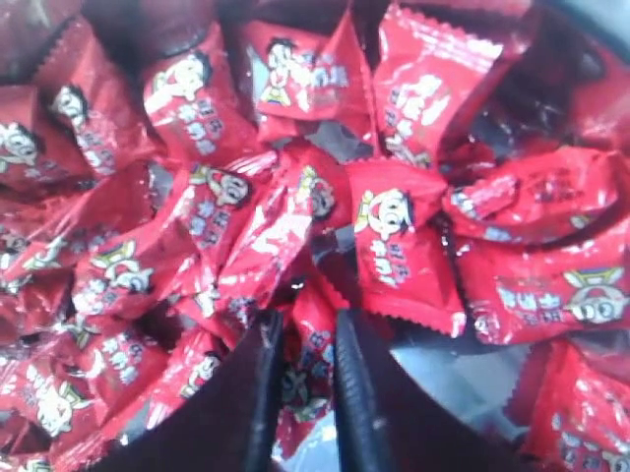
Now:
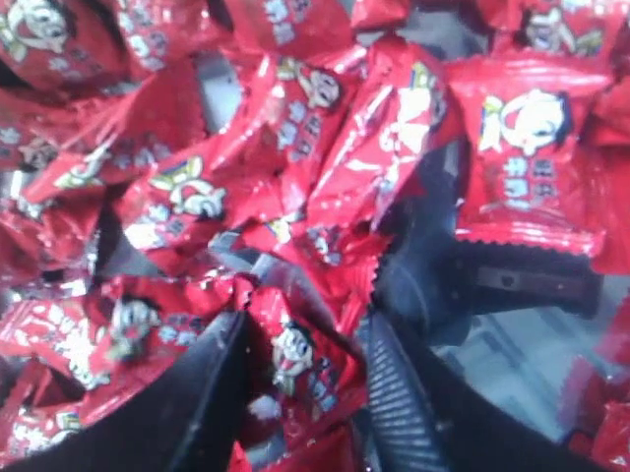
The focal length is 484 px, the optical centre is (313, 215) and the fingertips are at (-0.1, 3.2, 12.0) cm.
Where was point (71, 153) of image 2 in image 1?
[40, 241]
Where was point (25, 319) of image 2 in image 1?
[10, 377]
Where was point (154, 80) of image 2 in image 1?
[105, 183]
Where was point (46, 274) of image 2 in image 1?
[24, 338]
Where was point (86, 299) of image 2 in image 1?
[52, 358]
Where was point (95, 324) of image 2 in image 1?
[59, 379]
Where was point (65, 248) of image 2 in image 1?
[36, 318]
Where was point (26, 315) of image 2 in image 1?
[11, 374]
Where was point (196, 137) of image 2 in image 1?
[143, 224]
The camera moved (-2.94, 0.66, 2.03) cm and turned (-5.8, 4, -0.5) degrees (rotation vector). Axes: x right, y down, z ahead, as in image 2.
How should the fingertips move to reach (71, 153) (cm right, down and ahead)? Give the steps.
In image 1: (40, 241)
Lens distortion: small
With the camera's turn undone = (40, 241) rotated by (5.8, -4, 0.5) degrees = (-6, 189)
Disparity in x = -6 - 71 = -77 px
Pixels from centre = -6 - 313 = -319 px
Depth = (focal length × move right - pixels from centre × move ahead) / disparity = (484 × (-2.94) - (-319) × 2.03) / (-77) = (-1422.96 - (-647.57)) / (-77) = -775.39 / (-77) = 10.1 cm
Right of the camera = (x - centre x) × depth / focal length = (71 - 313) × 10.1 / 484 = -5.0 cm
Down from the camera = (y - centre y) × depth / focal length = (153 - 215) × 10.1 / 484 = -1.3 cm
Offset = (right, down, depth) - fingertips = (-5.0, -1.3, 10.1) - (-0.1, 3.2, 12.0) = (-4.9, -4.5, -1.9) cm
Between the fingers? no
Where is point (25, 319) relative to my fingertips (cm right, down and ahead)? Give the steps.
In image 1: (10, 377)
Lens distortion: small
With the camera's turn undone = (10, 377) rotated by (5.8, -4, 0.5) degrees = (-31, 328)
Disparity in x = -31 - 25 = -56 px
Pixels from centre = -31 - 313 = -344 px
Depth = (focal length × move right - pixels from centre × move ahead) / disparity = (484 × (-2.94) - (-344) × 2.03) / (-56) = (-1422.96 - (-698.32)) / (-56) = -724.64 / (-56) = 12.9 cm
Right of the camera = (x - centre x) × depth / focal length = (25 - 313) × 12.9 / 484 = -7.7 cm
Down from the camera = (y - centre y) × depth / focal length = (319 - 215) × 12.9 / 484 = 2.8 cm
Offset = (right, down, depth) - fingertips = (-7.7, 2.8, 12.9) - (-0.1, 3.2, 12.0) = (-7.6, -0.4, 0.9) cm
Between the fingers? no
